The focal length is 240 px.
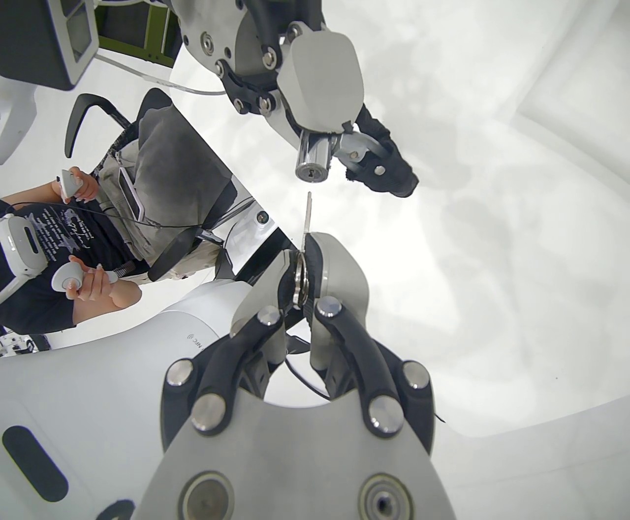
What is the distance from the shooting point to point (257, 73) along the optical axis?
134mm

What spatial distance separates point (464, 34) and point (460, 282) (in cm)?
34.6

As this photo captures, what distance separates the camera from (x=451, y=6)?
26.6 cm

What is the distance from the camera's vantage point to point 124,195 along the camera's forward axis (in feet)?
2.21

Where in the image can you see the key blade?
(308,211)

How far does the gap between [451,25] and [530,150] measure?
0.19m

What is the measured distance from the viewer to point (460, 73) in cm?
28.7

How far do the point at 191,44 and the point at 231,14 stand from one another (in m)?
0.04

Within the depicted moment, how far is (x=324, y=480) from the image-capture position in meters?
0.05

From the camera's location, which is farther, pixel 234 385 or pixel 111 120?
pixel 111 120

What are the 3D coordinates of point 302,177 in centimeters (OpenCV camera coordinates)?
(-0.3, -4.1, 13.2)

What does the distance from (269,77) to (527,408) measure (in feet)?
2.02

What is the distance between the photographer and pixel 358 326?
81mm

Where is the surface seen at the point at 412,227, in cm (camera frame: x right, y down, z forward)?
(17.1, -3.8, 37.6)

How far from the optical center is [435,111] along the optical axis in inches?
12.36

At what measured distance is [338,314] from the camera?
0.271ft

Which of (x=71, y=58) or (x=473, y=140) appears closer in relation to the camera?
(x=71, y=58)

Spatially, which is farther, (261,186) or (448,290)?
(261,186)
